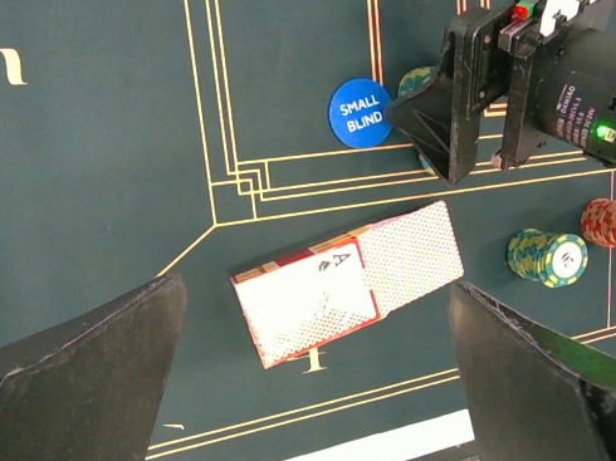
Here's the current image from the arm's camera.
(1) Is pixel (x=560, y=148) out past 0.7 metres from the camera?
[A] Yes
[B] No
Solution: B
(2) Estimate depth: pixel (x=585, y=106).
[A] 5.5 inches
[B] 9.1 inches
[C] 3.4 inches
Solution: B
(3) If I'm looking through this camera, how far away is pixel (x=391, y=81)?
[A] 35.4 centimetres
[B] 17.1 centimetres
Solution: A
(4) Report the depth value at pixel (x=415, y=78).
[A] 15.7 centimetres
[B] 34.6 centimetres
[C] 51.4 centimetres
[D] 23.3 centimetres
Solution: B
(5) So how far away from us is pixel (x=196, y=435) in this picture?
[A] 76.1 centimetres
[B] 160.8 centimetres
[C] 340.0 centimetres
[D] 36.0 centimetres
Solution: D
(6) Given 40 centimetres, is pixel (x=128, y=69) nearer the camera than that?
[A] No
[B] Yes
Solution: B
